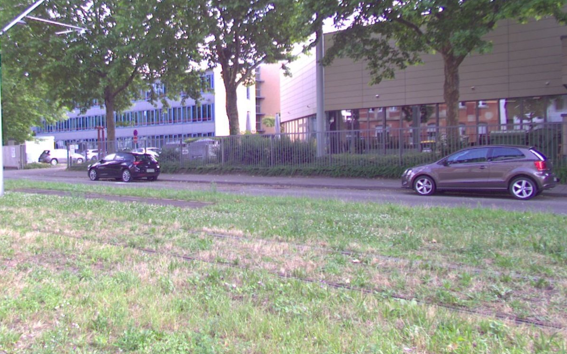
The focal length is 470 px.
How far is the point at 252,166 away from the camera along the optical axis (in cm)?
2420

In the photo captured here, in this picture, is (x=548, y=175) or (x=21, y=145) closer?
(x=548, y=175)

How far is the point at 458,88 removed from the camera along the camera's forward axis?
63.9 ft

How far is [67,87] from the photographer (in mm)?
28505

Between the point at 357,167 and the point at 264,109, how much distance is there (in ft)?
141

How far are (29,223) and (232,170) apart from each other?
1564 cm

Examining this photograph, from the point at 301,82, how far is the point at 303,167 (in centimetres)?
1415

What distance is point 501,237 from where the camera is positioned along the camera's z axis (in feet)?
22.8

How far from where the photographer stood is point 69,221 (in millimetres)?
8847

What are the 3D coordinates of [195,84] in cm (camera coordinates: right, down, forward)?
(-505, -516, 2669)

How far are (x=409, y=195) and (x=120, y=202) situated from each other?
856cm

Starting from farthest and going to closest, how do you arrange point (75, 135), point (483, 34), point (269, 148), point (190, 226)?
point (75, 135) > point (269, 148) > point (483, 34) > point (190, 226)

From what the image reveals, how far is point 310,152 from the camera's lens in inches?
896

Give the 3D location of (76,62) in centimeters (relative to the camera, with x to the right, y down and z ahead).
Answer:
(-1309, -709, 2830)

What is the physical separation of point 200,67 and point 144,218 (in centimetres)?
2517

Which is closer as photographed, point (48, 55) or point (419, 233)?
point (419, 233)

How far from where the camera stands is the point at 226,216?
932 centimetres

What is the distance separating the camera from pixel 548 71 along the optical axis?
23.5 m

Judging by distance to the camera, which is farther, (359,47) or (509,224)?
(359,47)

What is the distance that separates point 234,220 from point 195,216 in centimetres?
108

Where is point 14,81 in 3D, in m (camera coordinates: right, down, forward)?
(-22.45, -7.71, 36.75)

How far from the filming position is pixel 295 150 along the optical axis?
75.5ft

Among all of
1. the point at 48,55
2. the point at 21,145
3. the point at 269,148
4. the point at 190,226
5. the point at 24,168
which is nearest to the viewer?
the point at 190,226
